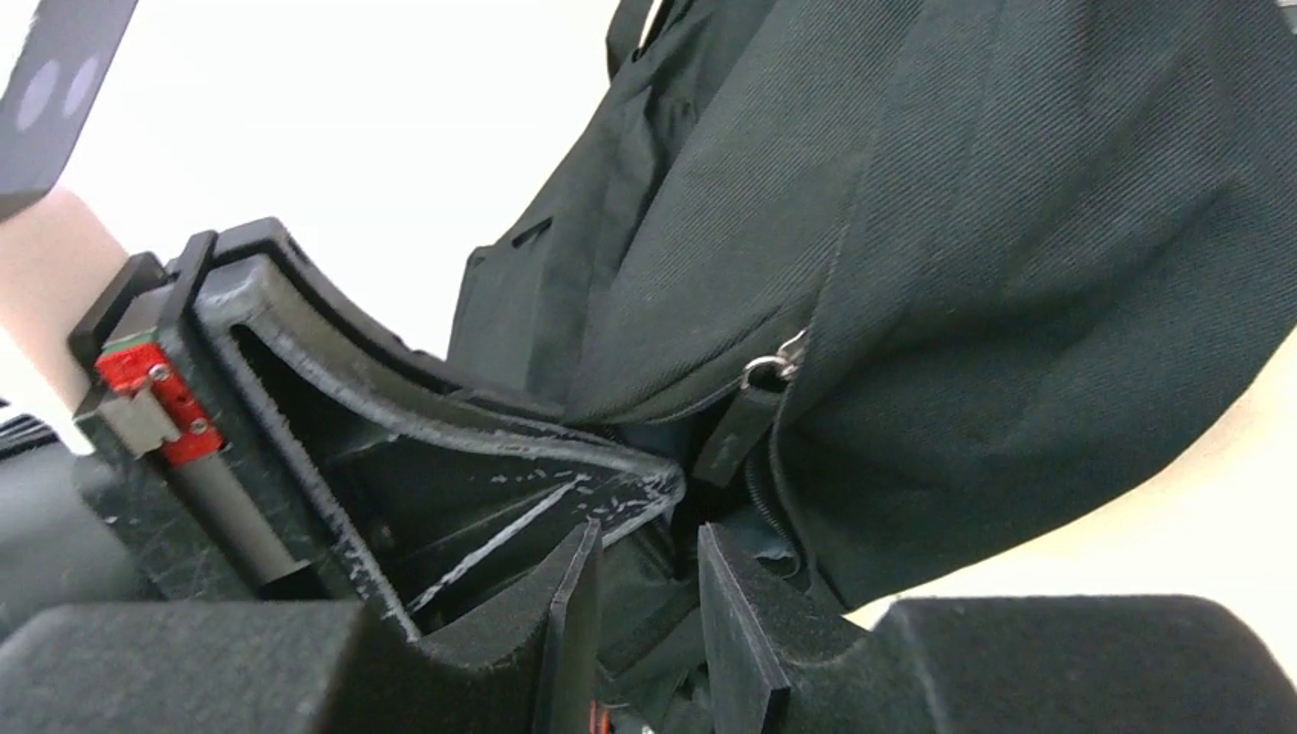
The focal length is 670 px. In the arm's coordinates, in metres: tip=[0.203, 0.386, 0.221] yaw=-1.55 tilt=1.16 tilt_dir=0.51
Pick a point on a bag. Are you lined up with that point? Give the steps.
Bag: at (889, 266)
Going straight down, the gripper lands at: (797, 532)
Gap right in the image ~ 0.052 m
Gap up in the image ~ 0.053 m
Image right, in the arm's axes = (cos(yaw), sin(yaw)) = (cos(-1.55), sin(-1.55)) = (0.021, -1.000)
Image up, in the arm's axes = (-sin(yaw), cos(yaw)) = (1.000, 0.021)
Move = gap right * image right + gap up * image up = 0.052 * (0.021, -1.000) + 0.053 * (1.000, 0.021) = (0.054, -0.051) m
Goal = tip + move = (0.203, 0.386) + (0.054, -0.051) = (0.257, 0.335) m
Length of the move = sqrt(0.054**2 + (-0.051)**2) = 0.074 m
Lined up (within 0.02 m)? 0.074 >= 0.02, so no
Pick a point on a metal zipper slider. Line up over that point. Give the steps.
Metal zipper slider: at (745, 424)
Going straight down, the gripper lands at: (797, 532)
Gap right in the image ~ 0.014 m (as if seen from straight overhead; perspective puts the point's pixel left of the landing spot)
Gap up in the image ~ 0.026 m
Image right, in the arm's axes = (cos(yaw), sin(yaw)) = (cos(-1.55), sin(-1.55)) = (0.021, -1.000)
Image up, in the arm's axes = (-sin(yaw), cos(yaw)) = (1.000, 0.021)
Move = gap right * image right + gap up * image up = 0.014 * (0.021, -1.000) + 0.026 * (1.000, 0.021) = (0.026, -0.013) m
Goal = tip + move = (0.203, 0.386) + (0.026, -0.013) = (0.229, 0.373) m
Length of the move = sqrt(0.026**2 + (-0.013)**2) = 0.029 m
Lined up before moving (within 0.02 m)? 0.029 >= 0.02, so no
